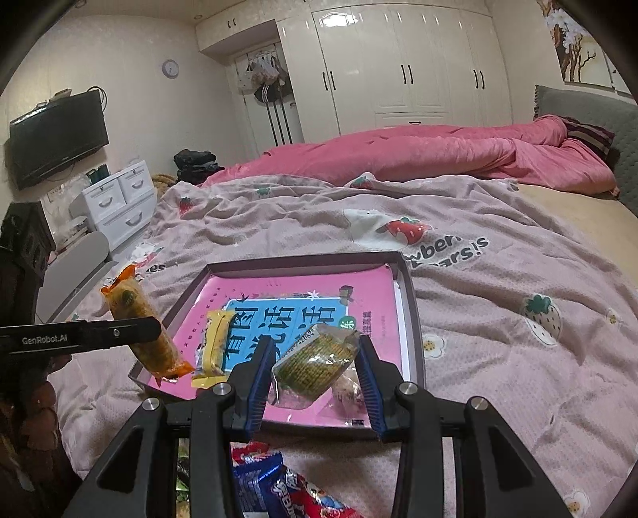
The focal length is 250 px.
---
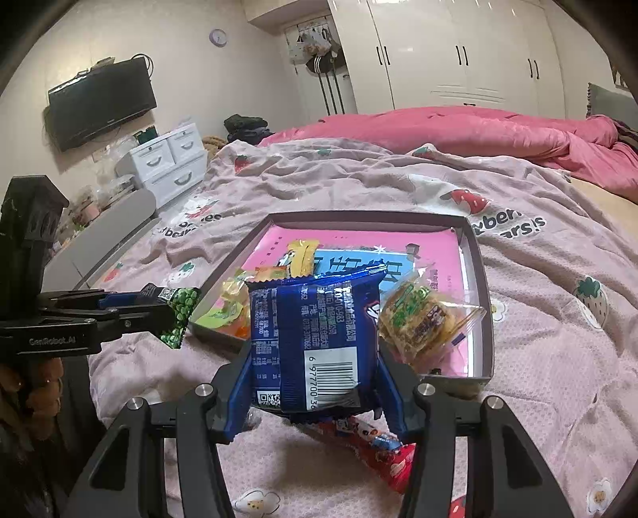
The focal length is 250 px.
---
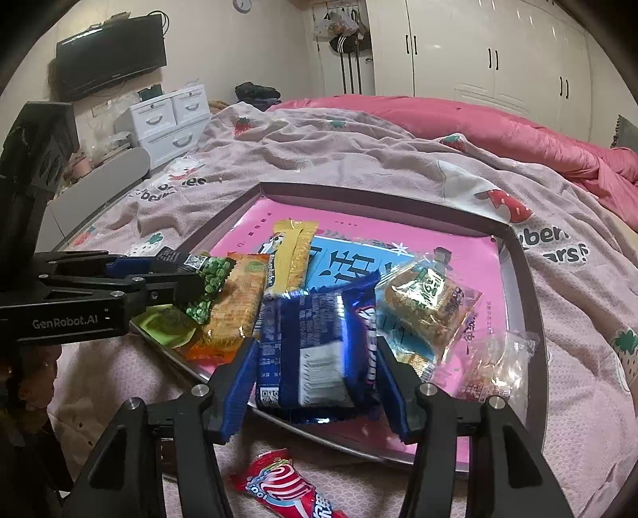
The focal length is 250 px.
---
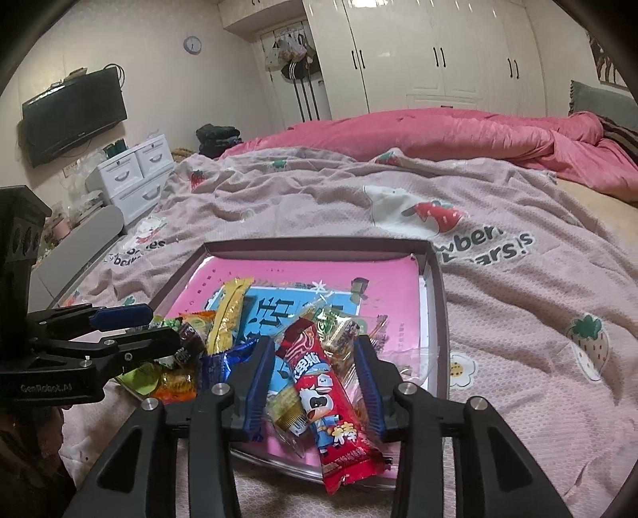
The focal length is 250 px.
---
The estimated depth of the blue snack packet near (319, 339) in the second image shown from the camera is 3.7 inches.
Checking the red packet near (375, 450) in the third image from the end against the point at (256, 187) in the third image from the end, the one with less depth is the red packet near (375, 450) in the third image from the end.
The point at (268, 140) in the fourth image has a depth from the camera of 31.6 inches.
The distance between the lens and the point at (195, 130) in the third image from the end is 50.7 inches.
